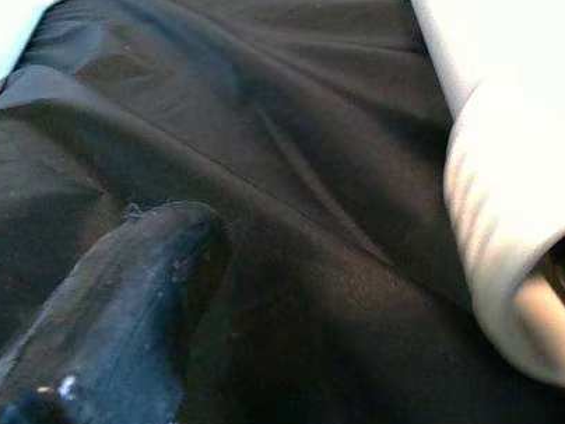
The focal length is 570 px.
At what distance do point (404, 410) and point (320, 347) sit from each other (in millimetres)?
20

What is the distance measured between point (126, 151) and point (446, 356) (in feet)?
0.356

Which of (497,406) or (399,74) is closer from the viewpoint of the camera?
(497,406)

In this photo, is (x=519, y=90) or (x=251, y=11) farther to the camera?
(x=251, y=11)

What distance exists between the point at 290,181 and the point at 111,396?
0.303 ft

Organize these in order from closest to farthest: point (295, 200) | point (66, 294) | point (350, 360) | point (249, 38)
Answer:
point (66, 294)
point (350, 360)
point (295, 200)
point (249, 38)

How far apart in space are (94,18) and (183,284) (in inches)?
10.34

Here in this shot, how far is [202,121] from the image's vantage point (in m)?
0.187

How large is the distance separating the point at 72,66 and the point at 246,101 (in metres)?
0.106

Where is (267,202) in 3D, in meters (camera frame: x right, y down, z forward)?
(-0.003, -0.003, 0.139)

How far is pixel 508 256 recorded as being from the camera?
0.069 metres

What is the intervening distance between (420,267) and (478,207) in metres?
0.039

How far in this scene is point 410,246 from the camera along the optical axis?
119mm

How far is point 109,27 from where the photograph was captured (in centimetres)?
28.4

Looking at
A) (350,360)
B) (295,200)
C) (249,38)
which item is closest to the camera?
(350,360)

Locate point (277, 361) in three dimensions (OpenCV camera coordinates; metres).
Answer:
(-0.001, 0.028, 0.111)

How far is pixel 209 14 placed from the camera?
0.258 meters

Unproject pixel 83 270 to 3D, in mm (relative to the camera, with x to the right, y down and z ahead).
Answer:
(-25, 7, 75)

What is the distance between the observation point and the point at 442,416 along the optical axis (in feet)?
0.307

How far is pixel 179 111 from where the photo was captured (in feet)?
0.647

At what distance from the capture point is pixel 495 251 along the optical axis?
0.071 m

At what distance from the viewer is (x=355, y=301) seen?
0.365 ft

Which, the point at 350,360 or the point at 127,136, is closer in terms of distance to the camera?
the point at 350,360
